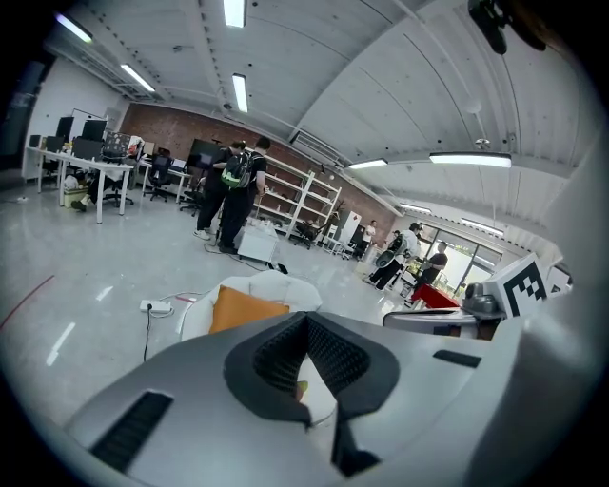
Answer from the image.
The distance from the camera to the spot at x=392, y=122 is 66 in.
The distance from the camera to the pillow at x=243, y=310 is 24 in.
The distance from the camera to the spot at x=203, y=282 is 47 in.
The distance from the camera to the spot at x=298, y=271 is 92 in.
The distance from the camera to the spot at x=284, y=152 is 153 in.
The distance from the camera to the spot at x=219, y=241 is 80 in.
